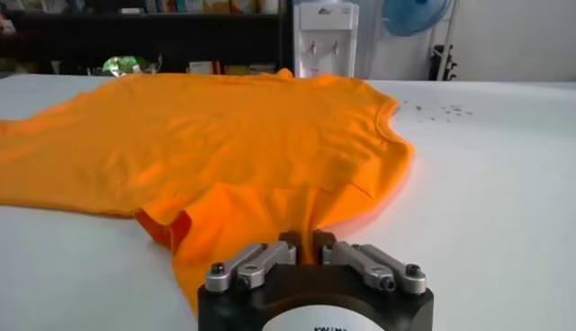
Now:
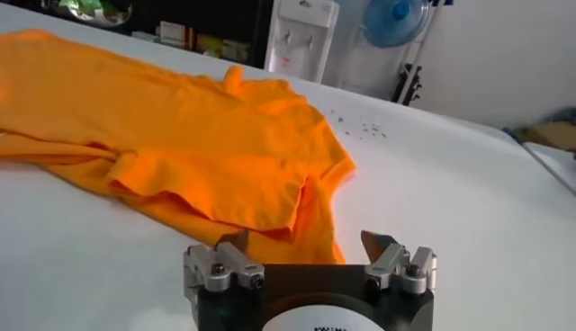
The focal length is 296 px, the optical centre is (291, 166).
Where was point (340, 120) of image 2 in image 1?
[419, 108]
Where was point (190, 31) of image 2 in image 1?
[217, 65]
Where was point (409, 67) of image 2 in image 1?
[440, 48]
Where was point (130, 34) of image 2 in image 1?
hidden
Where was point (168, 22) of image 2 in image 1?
[196, 61]
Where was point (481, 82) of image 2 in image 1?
[521, 45]
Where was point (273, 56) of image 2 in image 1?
[301, 69]
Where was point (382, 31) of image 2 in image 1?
[408, 19]
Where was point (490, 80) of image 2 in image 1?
[531, 41]
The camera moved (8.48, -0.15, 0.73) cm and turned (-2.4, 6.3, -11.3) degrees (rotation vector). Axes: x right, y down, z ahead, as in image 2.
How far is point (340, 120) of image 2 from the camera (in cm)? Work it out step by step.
In image 1: (419, 108)
Lens distortion: small
Without the rotation = (419, 108) rotated by (2.4, -6.3, 11.3) degrees = (393, 120)
Shift in x = 393 − 340 = 53 px
Pixels from centre = 393 − 291 = 102 px
Depth = (focal length × move right − pixels from centre × move ahead) / shift = (296 × 8.48 − 102 × 0.73) / 53 = (2510.08 − 74.46) / 53 = 2435.62 / 53 = 46.0 cm
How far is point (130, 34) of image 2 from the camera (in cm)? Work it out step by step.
In image 1: hidden, so can't triangulate
Estimated depth ≈ 170.5 cm
